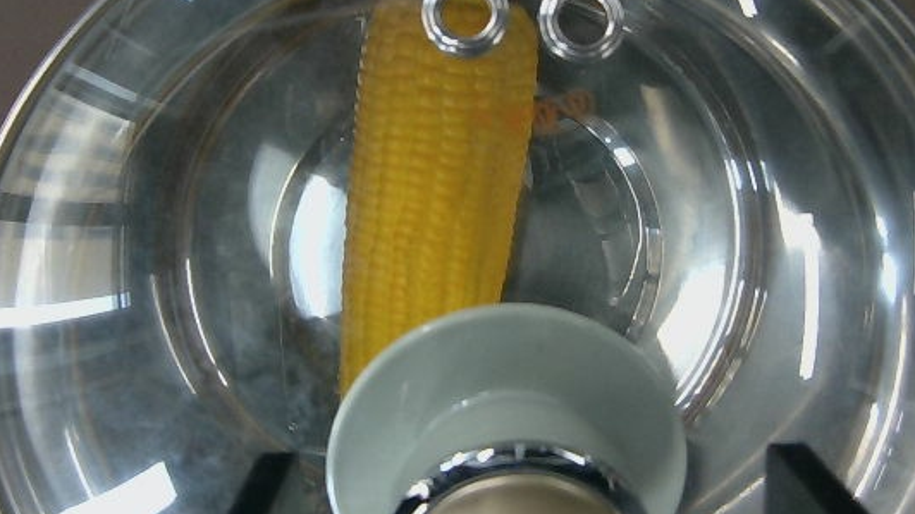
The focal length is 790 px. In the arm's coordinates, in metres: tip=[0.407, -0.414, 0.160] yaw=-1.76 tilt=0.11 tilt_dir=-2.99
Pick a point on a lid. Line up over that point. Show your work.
Lid: at (764, 189)
Spot straight below the gripper: (528, 467)
Gap right in the picture ≈ 0.083 m
Gap up in the picture ≈ 0.035 m
Picture right, in the arm's axes = (cos(yaw), sin(yaw)) = (cos(-1.76), sin(-1.76)) = (-0.188, -0.982)
Picture up, in the arm's axes = (-sin(yaw), cos(yaw)) = (0.982, -0.188)
Move = gap right · picture right + gap up · picture up = 0.083 · (-0.188, -0.982) + 0.035 · (0.982, -0.188) = (0.019, -0.088) m
Target = tip + move = (0.407, -0.414) + (0.019, -0.088) = (0.426, -0.502) m
Distance to move = √(0.019² + (-0.088)²) = 0.090 m
Lined up to begin with (within 0.02 m)? 0.090 ≥ 0.02, so no
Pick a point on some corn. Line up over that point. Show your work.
Corn: at (442, 121)
Spot straight below the gripper: (528, 467)
Gap right in the picture ≈ -0.016 m
Gap up in the picture ≈ 0.062 m
Picture right, in the arm's axes = (cos(yaw), sin(yaw)) = (cos(-1.76), sin(-1.76)) = (-0.188, -0.982)
Picture up, in the arm's axes = (-sin(yaw), cos(yaw)) = (0.982, -0.188)
Move = gap right · picture right + gap up · picture up = -0.016 · (-0.188, -0.982) + 0.062 · (0.982, -0.188) = (0.064, 0.004) m
Target = tip + move = (0.407, -0.414) + (0.064, 0.004) = (0.471, -0.410) m
Distance to move = √(0.064² + 0.004²) = 0.064 m
Lined up to begin with (within 0.02 m)? 0.064 ≥ 0.02, so no
